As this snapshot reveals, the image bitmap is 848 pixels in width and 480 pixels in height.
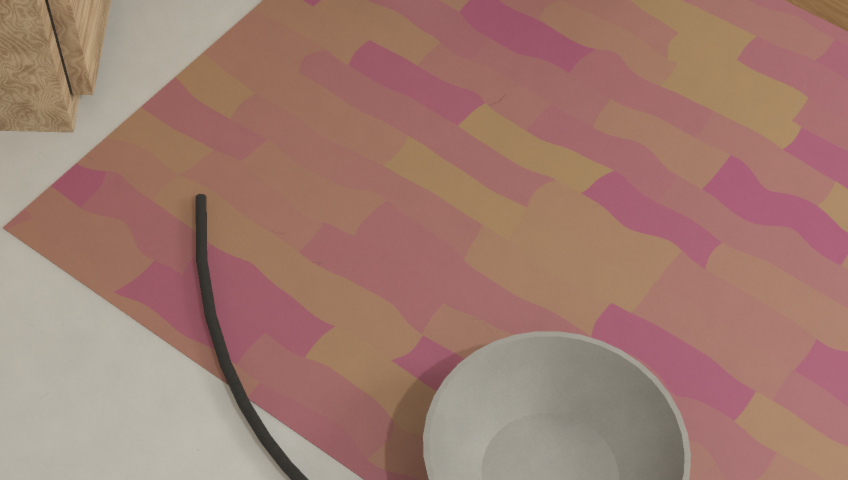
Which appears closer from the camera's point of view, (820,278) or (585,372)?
(585,372)

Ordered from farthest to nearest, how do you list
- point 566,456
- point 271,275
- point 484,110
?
point 484,110, point 271,275, point 566,456

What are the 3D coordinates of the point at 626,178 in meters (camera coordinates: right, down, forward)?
(0.119, -0.036, 0.819)

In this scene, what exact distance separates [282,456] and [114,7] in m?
0.342

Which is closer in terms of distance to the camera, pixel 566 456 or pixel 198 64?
pixel 566 456

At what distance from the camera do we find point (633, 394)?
709 mm

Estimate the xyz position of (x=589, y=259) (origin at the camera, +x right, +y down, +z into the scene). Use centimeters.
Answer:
(9.3, 1.1, 78.5)

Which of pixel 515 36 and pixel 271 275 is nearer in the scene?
pixel 271 275

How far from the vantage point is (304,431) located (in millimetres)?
718

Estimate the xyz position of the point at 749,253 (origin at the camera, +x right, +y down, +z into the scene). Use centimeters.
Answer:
(18.4, 0.8, 79.1)

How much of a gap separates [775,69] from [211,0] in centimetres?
36.0

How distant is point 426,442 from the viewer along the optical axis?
67.6 centimetres

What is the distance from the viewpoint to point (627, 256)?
78.7 centimetres

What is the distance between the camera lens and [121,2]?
2.927 ft

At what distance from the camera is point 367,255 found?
783mm

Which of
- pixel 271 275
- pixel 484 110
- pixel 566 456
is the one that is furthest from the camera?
pixel 484 110

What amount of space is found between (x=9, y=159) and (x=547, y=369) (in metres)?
0.340

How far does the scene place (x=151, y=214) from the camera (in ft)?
2.608

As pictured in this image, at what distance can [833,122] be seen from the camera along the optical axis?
84.9 centimetres

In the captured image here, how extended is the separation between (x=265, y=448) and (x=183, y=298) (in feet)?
0.344

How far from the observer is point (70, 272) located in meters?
0.771

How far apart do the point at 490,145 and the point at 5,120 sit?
286 mm

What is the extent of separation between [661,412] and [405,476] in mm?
132
